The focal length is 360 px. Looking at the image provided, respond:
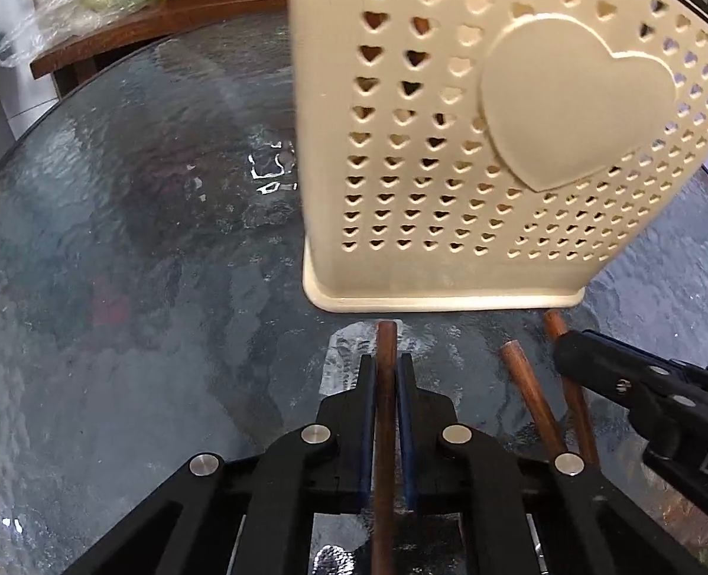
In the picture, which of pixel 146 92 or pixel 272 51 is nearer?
pixel 146 92

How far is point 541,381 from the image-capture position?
0.438ft

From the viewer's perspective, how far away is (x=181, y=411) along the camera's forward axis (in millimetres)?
121

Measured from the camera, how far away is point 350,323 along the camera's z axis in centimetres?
14.5

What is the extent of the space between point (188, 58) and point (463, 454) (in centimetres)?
38.7

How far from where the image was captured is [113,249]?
0.513ft

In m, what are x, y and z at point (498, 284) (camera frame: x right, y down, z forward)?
(0.057, -0.001, 0.137)

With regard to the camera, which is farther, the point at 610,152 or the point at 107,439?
the point at 107,439

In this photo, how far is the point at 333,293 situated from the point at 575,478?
0.348 feet

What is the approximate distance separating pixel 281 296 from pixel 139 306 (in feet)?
0.218

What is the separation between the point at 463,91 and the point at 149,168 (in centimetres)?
19.7

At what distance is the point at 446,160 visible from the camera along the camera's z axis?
0.273 feet

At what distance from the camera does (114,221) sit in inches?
6.54

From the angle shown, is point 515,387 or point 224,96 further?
point 224,96

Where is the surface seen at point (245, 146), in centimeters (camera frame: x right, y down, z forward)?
(-6.7, -8.4, 20.2)

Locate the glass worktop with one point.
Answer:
(123,288)

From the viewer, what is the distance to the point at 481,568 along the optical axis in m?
0.043

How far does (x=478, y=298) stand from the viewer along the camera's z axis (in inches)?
5.68
